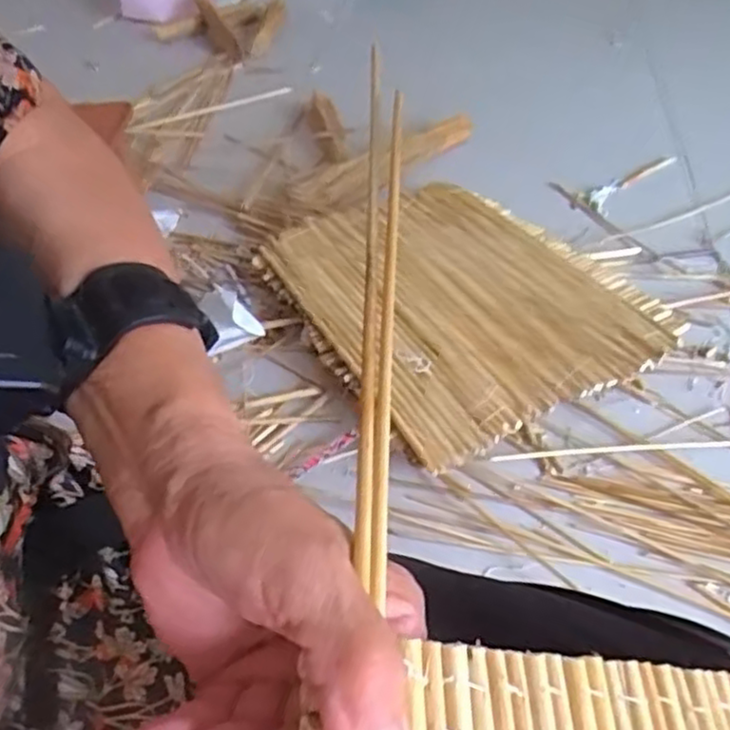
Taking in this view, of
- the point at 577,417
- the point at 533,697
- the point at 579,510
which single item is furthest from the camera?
the point at 577,417

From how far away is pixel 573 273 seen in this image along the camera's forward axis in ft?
3.219

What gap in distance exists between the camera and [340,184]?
108.8cm

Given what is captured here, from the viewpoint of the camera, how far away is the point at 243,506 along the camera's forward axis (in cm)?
21.4

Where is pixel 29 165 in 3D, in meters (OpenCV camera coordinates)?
(-0.141, -0.084, 0.296)

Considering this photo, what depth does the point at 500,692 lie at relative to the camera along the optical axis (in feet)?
0.702

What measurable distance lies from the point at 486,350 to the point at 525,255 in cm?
20.0

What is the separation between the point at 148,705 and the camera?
11.27 inches

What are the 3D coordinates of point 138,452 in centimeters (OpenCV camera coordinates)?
(-7.9, 3.1, 24.6)

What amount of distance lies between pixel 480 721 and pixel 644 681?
0.067 m

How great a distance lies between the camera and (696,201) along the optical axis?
3.593 ft

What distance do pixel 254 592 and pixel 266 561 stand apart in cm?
1.0

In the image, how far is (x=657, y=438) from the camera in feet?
2.734

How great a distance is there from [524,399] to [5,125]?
0.644 metres

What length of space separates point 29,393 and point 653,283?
36.86 inches

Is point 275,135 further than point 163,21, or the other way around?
point 163,21

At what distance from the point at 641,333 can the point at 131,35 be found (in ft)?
4.462

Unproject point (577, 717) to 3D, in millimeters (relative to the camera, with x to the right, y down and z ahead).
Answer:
(66, 110, 220)

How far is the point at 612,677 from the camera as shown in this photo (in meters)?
0.232

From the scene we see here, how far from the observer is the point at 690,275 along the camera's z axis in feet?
3.303

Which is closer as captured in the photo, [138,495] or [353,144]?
[138,495]

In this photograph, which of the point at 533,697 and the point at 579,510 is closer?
the point at 533,697

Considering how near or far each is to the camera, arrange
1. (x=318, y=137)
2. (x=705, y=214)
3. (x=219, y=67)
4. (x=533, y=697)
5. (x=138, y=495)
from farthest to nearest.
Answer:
(x=219, y=67)
(x=318, y=137)
(x=705, y=214)
(x=138, y=495)
(x=533, y=697)
